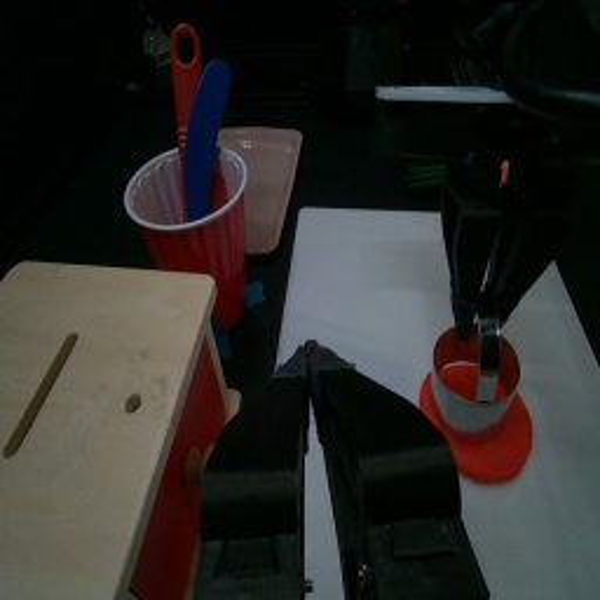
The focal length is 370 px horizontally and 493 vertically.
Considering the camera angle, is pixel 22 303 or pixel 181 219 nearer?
pixel 22 303

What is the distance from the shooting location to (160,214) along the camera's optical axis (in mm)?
317

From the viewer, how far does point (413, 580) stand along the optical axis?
2.53 inches

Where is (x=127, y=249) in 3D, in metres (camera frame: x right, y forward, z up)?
(-0.199, 0.419, 0.044)

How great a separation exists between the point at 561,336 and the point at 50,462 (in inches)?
14.51

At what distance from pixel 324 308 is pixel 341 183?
0.537 feet

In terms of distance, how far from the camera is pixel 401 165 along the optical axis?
47.5 centimetres

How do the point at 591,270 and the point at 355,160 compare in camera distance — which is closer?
the point at 591,270

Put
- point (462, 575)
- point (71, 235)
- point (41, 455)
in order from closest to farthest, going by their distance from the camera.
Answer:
1. point (462, 575)
2. point (41, 455)
3. point (71, 235)

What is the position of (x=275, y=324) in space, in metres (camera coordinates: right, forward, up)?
(-0.023, 0.340, -0.017)

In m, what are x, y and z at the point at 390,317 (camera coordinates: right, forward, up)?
(0.082, 0.335, -0.012)

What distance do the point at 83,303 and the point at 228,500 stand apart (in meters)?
0.192

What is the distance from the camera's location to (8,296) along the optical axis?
0.226 meters

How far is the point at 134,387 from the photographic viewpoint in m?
0.184

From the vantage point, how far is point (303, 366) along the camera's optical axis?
0.121m

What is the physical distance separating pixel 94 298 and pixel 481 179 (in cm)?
23.1

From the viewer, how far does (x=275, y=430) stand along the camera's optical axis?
85 millimetres

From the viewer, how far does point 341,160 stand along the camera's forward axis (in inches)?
19.36

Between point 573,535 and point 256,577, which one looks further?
point 573,535

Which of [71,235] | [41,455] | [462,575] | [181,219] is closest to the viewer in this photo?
[462,575]

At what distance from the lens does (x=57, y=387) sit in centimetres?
18.7

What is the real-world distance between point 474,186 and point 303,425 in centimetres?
16.1

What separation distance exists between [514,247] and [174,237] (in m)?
0.216
